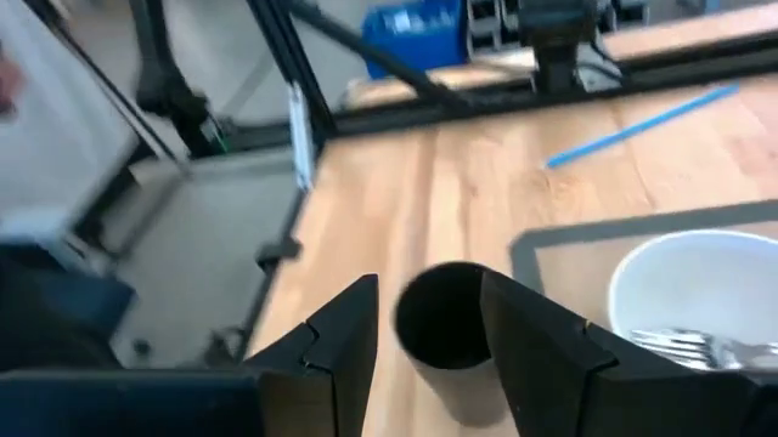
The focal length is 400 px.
Operator: From the middle of the image, which direction, left or right, should a sideways sweep go so that it meets the bowl at (695, 279) on its way to the border?
Robot: right
Operator: If this photo were printed as a transparency, would the bowl at (695, 279) appear on the left or right when viewed face-down?
Robot: left
